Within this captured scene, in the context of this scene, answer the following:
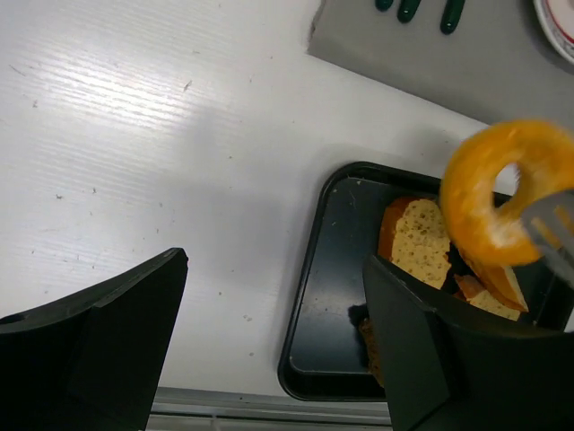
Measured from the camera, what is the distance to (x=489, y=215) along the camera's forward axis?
23.0 centimetres

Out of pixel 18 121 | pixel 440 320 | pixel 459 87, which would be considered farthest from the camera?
pixel 459 87

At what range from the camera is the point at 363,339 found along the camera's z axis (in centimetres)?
37.2

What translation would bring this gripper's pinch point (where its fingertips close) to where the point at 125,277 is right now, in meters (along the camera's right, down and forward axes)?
(-0.044, 0.001, -0.042)

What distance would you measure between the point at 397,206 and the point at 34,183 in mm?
306

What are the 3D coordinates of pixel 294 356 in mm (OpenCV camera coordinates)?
(8, 141, 362)

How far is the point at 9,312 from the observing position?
285 millimetres

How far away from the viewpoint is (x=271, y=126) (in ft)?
0.985

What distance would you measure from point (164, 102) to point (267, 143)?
88mm

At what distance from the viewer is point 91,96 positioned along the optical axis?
0.862 feet

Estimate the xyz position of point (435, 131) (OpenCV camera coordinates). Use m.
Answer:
(0.143, -0.084, 0.338)

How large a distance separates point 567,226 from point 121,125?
1.030 ft

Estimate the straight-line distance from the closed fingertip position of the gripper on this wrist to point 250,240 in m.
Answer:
0.173

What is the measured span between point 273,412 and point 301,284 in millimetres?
167

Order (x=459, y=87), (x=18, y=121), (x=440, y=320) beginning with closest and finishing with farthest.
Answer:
(x=440, y=320) < (x=18, y=121) < (x=459, y=87)

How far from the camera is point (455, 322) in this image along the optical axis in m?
0.075

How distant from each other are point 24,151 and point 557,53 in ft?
1.563

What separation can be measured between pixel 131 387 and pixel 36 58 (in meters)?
0.259

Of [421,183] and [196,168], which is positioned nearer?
[196,168]

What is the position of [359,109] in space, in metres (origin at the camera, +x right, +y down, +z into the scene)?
(0.065, -0.097, 0.315)

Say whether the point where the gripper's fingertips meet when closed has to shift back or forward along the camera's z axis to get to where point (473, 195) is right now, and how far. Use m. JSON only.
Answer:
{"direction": "forward", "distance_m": 0.078}

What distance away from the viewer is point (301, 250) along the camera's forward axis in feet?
1.099

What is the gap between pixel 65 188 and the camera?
27.4 cm

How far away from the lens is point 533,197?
23.1 cm

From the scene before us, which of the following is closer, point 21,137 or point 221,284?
point 21,137

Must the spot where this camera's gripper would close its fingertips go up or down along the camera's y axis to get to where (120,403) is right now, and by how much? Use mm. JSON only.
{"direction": "down", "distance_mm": 32}

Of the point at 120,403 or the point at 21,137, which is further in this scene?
the point at 21,137
